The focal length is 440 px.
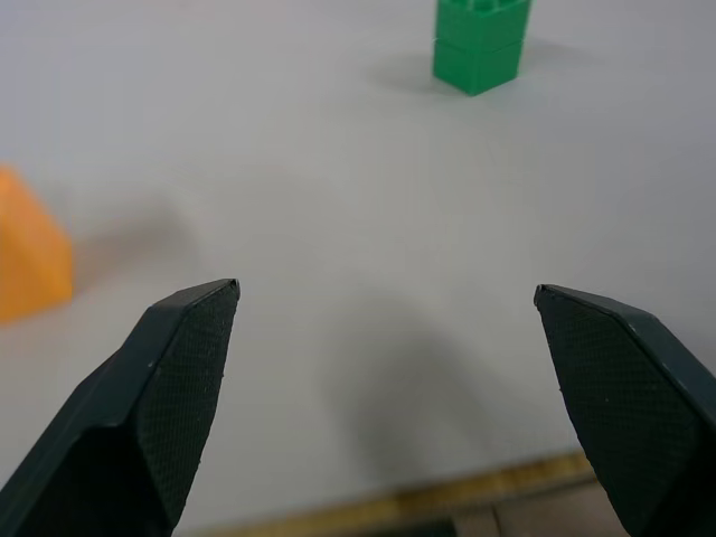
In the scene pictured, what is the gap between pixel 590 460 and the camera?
7.8cm

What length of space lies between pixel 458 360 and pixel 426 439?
2.4cm

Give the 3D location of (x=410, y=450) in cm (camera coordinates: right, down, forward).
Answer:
(1.4, 4.8, 11.6)

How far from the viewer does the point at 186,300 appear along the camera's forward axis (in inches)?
3.15

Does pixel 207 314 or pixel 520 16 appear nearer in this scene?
pixel 207 314

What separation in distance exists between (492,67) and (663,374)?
0.205 metres

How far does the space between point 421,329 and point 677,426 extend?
0.078 metres

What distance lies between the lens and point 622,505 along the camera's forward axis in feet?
0.227

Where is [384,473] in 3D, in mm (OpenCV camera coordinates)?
(7, 53, 114)

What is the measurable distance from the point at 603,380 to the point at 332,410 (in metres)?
0.070

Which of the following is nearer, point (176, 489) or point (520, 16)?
point (176, 489)

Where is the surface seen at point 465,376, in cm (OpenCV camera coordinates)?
(3.0, 3.0, 12.4)

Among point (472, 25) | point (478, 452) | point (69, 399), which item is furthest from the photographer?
point (472, 25)

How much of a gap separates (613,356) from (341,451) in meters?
0.072

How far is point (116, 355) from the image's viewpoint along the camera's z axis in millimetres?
66

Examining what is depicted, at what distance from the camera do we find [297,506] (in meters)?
0.108

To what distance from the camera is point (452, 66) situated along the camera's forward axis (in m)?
0.233

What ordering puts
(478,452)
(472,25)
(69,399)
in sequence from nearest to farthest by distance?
(69,399) → (478,452) → (472,25)

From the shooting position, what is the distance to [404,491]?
112 millimetres

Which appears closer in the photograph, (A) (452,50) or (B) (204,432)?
(B) (204,432)

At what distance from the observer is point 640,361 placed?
0.068 m

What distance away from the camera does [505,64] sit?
0.756ft

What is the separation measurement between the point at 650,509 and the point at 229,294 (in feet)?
0.280
